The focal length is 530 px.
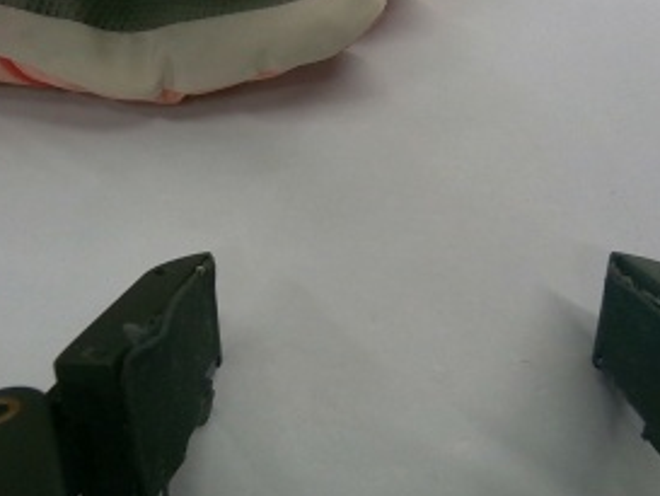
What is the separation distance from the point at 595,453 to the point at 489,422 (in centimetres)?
2.6

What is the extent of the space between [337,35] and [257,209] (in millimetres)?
60

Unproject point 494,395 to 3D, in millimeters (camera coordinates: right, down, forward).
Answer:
(42, 37, 129)

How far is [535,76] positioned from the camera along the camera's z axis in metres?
0.181

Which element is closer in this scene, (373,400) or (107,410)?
(107,410)

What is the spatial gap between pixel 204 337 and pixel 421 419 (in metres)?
0.061

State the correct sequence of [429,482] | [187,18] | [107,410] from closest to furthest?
[107,410], [429,482], [187,18]

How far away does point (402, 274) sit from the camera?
14.5cm

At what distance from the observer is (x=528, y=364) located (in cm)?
13.3

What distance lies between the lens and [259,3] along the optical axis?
0.530ft

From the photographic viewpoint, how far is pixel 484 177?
0.161 meters

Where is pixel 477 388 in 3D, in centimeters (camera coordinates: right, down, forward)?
(3.8, 3.6, 13.0)

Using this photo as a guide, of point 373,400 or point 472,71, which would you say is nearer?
point 373,400

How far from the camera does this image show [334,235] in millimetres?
152

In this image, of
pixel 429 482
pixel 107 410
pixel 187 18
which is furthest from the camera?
pixel 187 18

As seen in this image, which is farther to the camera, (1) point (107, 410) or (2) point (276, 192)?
(2) point (276, 192)

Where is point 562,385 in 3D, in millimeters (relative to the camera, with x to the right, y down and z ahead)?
(59, 35, 130)

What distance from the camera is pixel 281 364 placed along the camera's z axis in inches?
5.32

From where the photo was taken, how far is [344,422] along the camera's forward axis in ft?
0.416

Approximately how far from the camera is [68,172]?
170 mm

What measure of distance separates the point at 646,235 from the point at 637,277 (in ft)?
0.238

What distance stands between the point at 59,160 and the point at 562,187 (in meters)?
0.159
